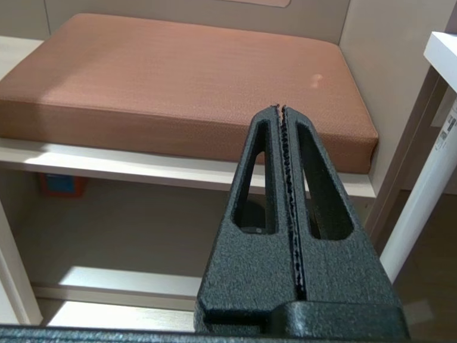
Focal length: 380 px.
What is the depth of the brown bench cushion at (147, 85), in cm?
70.8
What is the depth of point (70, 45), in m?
0.800
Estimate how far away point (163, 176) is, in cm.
65.7
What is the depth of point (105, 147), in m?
0.687
